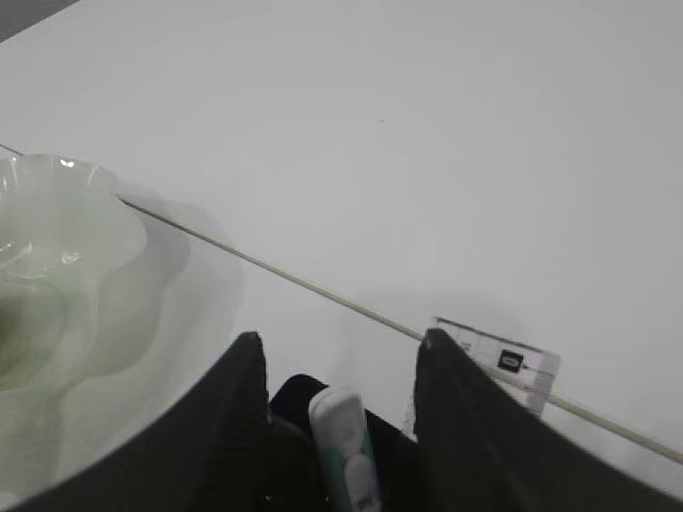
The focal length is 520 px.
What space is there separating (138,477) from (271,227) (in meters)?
0.302

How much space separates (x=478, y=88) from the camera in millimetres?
450

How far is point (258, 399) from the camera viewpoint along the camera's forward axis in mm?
105

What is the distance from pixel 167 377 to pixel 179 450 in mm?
239

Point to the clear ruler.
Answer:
[492, 362]

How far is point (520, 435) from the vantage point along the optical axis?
7.6 centimetres

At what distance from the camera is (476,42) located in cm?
50.4

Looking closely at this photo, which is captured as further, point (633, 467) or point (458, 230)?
point (458, 230)

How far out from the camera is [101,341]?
31.0 cm

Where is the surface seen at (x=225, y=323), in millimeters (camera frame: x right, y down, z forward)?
(-71, 53, 314)

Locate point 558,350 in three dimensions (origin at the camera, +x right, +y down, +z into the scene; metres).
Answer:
(0.111, 0.059, 0.272)

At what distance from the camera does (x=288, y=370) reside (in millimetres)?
285

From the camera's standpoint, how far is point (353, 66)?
50.2cm

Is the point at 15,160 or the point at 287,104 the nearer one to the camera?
the point at 15,160

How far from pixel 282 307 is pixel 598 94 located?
0.305m

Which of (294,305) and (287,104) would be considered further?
(287,104)

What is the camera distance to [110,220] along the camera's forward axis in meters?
0.324

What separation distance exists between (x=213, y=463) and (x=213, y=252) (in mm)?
292
